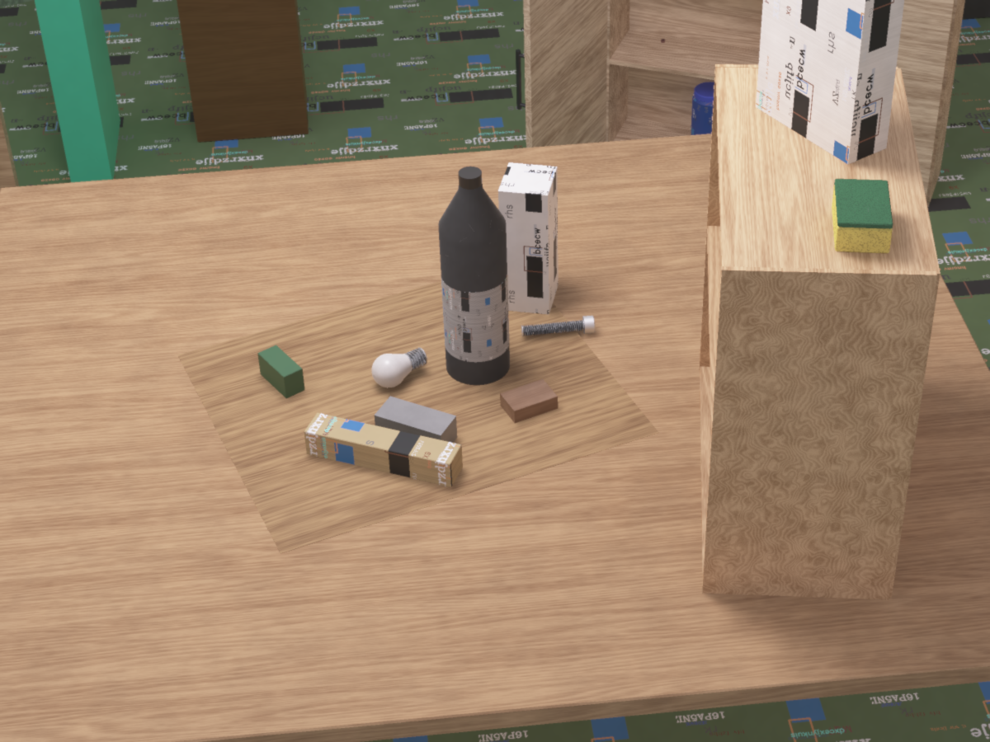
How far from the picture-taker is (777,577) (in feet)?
7.04

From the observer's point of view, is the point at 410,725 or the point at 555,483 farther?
the point at 555,483

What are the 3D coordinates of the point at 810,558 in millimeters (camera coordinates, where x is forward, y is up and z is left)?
(2121, -217, -364)

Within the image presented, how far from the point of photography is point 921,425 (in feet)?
7.87

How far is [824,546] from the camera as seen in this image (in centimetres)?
210.8

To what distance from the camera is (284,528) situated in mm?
2276

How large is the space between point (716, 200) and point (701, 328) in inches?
8.01

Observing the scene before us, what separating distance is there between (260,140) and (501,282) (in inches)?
81.67

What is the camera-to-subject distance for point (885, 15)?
6.364 ft

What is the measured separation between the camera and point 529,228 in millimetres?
2525

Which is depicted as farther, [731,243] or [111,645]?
[111,645]

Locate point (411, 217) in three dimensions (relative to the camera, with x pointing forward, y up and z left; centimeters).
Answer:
(281.9, 23.6, 12.8)

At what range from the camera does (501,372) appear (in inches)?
98.13

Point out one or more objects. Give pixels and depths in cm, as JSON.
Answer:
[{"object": "sponge", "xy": [861, 216], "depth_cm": 188.6}, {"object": "bolt", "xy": [561, 326], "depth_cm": 256.0}]

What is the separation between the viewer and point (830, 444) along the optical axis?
201.4cm

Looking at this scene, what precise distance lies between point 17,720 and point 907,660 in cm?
99.9

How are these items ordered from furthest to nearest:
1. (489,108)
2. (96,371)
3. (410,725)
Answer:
(489,108) > (96,371) > (410,725)

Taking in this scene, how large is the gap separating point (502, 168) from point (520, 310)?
388mm
